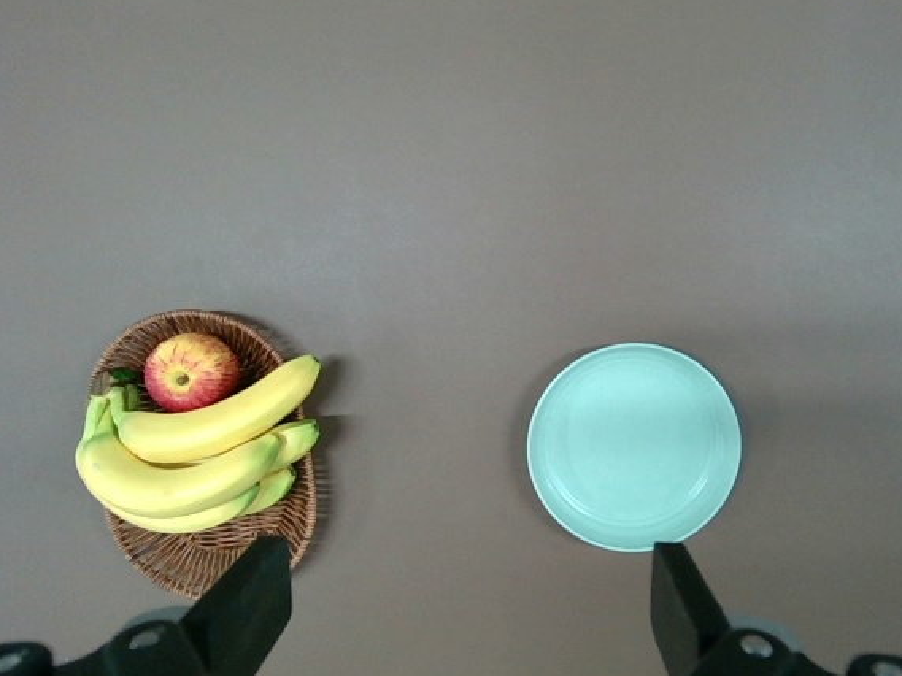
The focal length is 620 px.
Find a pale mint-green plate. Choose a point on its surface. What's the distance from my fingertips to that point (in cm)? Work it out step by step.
Where the fingertips would meet: pixel (472, 575), depth ≈ 16.4 cm
Pale mint-green plate: pixel (636, 443), depth ≈ 59.3 cm
Ahead = object depth - fingertip depth = 59.3 - 16.4 = 42.9 cm
Right of the fingertips ≈ 13.0 cm
Down from the fingertips ≈ 3.4 cm
Total distance = √(ahead² + right² + down²) = √(42.9² + 13.0² + 3.4²) = 45.0 cm
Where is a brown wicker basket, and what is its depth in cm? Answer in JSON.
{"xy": [183, 565], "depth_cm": 59.5}
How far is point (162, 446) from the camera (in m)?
0.51
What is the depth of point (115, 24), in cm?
56.8
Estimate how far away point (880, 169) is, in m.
0.57
